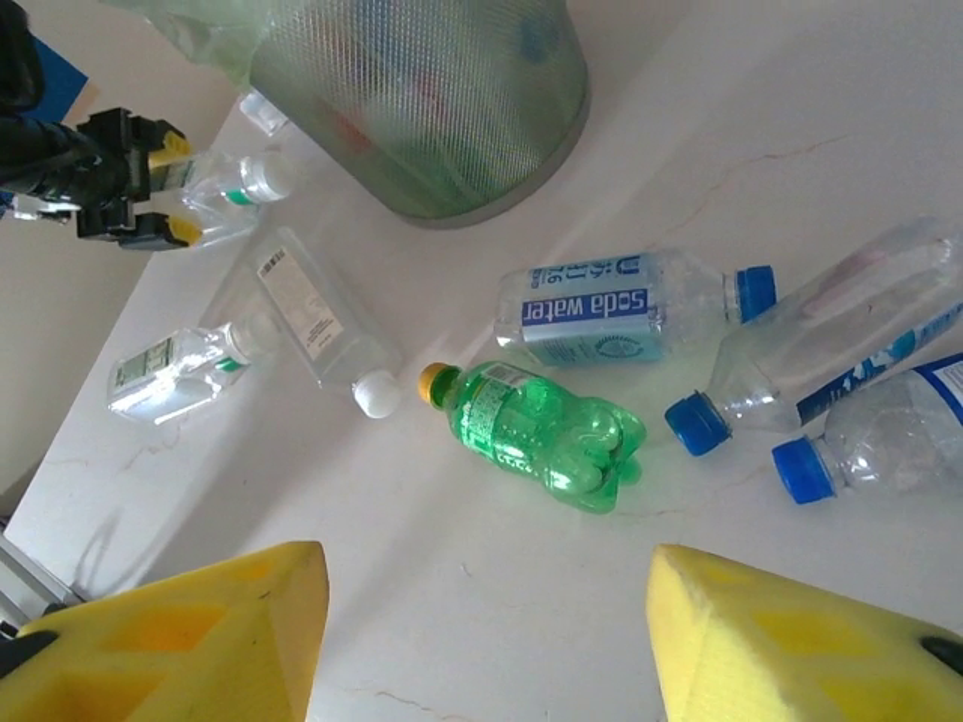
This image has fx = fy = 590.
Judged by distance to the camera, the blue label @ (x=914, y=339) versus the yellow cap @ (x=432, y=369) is closer.
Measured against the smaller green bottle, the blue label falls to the right in the image.
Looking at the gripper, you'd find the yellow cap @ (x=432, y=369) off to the left in this shot.
